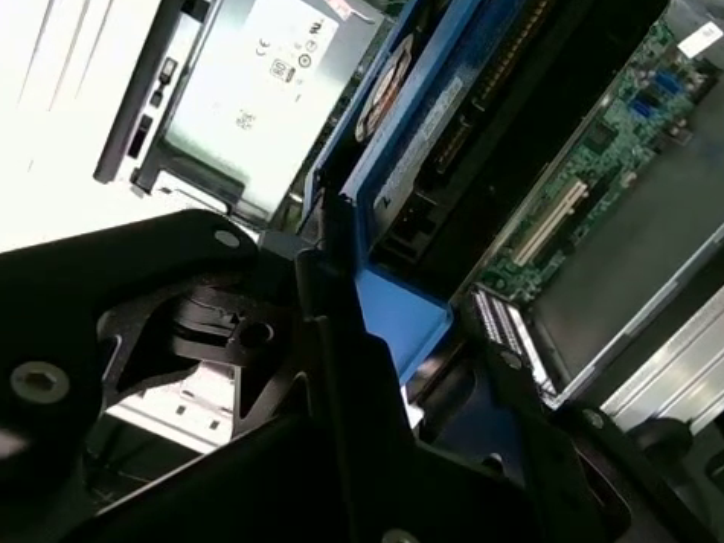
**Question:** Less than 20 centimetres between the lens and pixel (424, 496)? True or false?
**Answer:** True

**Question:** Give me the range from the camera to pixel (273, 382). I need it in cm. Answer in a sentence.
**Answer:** In this image, the depth of pixel (273, 382) is roughly 10.2 centimetres.

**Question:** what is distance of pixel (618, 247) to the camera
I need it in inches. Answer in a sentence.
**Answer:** Pixel (618, 247) has a depth from the camera of 18.6 inches.

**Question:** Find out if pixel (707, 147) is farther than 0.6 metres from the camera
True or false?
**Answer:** False

